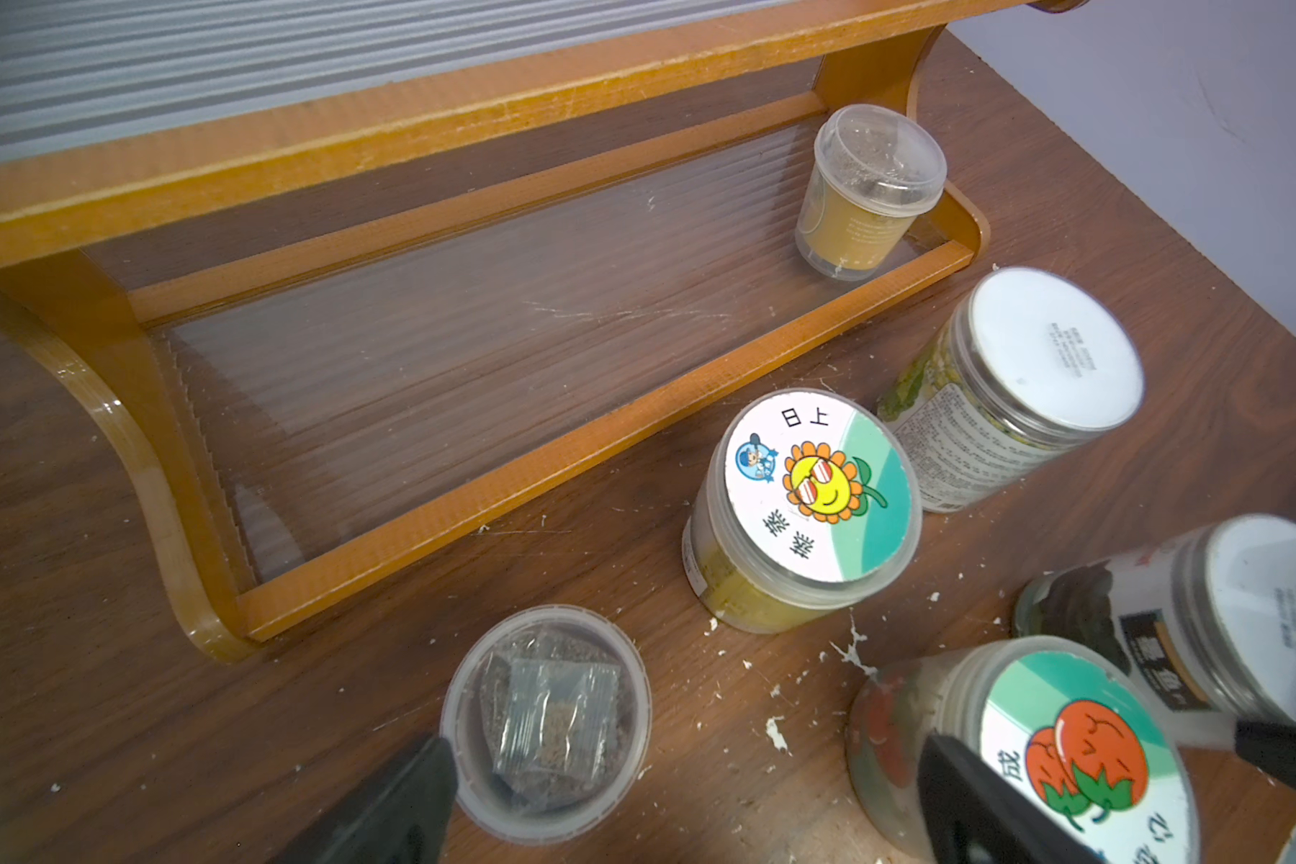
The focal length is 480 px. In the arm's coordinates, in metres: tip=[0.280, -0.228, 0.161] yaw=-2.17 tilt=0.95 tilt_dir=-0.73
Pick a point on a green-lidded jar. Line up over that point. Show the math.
Green-lidded jar: at (805, 526)
Where the gripper would land: (638, 737)
Offset right in the picture ≈ 0.057 m
Offset up in the picture ≈ 0.066 m
Picture right, in the arm's axes = (cos(yaw), sin(yaw)) = (cos(-2.17), sin(-2.17)) = (-0.564, -0.826)
Picture up, in the arm's axes = (-sin(yaw), cos(yaw)) = (0.826, -0.564)
Move = offset right × picture right + offset up × picture up = 0.057 × (-0.564, -0.826) + 0.066 × (0.826, -0.564) = (0.022, -0.084) m
Target = tip + move = (0.280, -0.228) + (0.022, -0.084) = (0.302, -0.312) m
Distance to move = √(0.022² + (-0.084)²) = 0.087 m
Lined up to begin with (within 0.02 m)? 0.087 ≥ 0.02, so no
